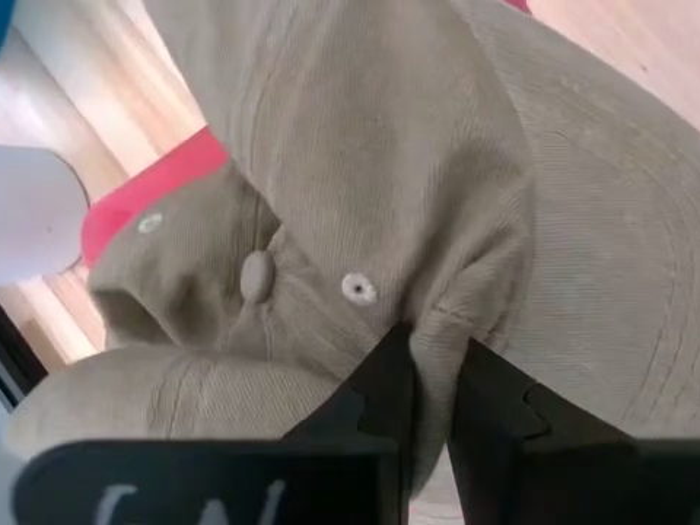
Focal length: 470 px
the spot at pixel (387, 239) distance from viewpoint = 106 mm.
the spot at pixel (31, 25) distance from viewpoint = 273 mm.
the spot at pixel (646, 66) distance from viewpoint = 178 mm.
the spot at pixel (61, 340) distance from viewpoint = 300 mm.
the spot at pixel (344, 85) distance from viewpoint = 108 mm.
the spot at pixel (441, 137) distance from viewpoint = 100 mm.
